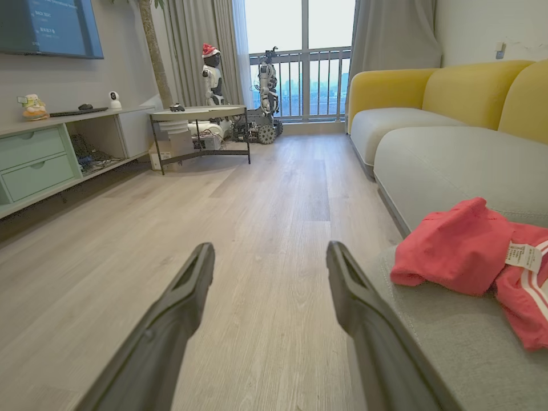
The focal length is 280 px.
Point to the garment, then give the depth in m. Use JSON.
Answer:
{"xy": [496, 257], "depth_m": 0.308}

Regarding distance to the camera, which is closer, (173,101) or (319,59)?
(173,101)

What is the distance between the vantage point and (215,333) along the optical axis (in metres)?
0.778

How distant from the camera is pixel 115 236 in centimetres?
134.5

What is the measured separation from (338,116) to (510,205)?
340.5 cm

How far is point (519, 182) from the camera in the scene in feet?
2.294

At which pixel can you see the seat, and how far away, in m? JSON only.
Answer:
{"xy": [474, 354], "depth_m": 0.283}

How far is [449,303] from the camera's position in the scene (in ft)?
1.136

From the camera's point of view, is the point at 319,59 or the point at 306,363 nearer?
the point at 306,363

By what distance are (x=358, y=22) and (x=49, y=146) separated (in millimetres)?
3229

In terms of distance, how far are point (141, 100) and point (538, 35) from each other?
120.85 inches

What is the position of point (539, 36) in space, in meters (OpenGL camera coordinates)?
(1.506, 0.963, -1.583)

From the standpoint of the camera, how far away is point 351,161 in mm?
2332

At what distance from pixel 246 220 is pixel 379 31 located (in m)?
2.883

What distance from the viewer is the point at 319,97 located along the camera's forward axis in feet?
12.404

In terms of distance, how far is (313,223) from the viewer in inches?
53.32

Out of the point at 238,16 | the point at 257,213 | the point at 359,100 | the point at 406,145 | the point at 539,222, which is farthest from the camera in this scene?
the point at 238,16

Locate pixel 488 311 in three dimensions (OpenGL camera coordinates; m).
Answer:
(0.241, -0.119, -0.321)

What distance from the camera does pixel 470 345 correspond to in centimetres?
29.1

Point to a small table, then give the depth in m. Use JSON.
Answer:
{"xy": [208, 113], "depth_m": 2.108}
